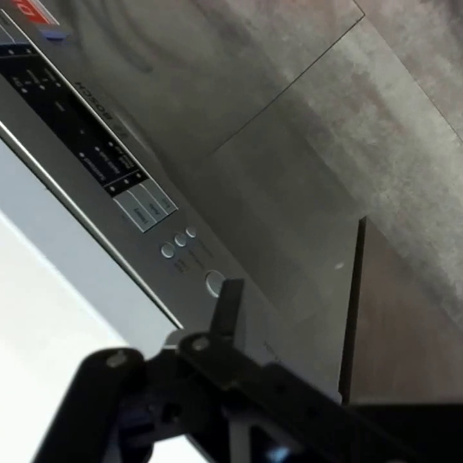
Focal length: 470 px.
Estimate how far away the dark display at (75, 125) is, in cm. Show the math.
Physical size ~ 12.1 cm
Edges: (3, 45), (131, 187)
Size in the image = sqrt((131 - 3)**2 + (187 - 45)**2) = 191 px
Depth = focal length * physical size / size in the image = 470 * 12.1 / 191 = 29.8 cm
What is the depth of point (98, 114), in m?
0.338
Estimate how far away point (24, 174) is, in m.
0.264
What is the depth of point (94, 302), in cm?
25.0
